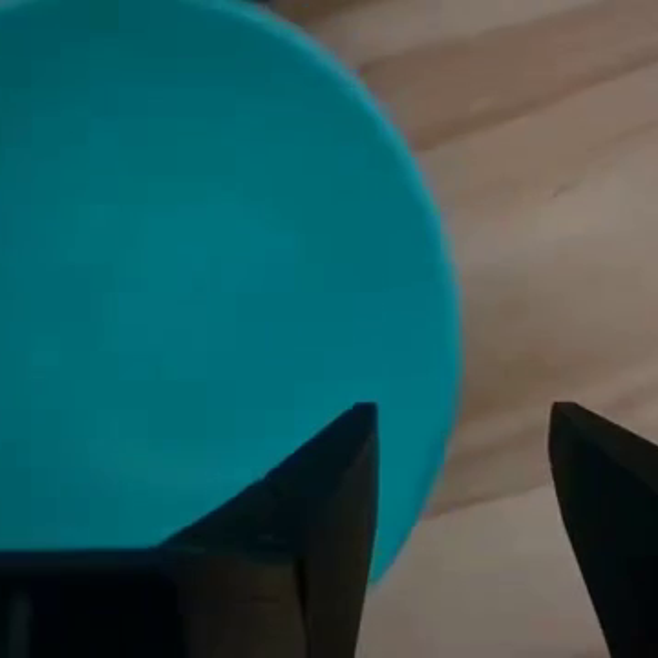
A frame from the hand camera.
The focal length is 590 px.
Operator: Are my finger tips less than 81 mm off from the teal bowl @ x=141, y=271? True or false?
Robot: false
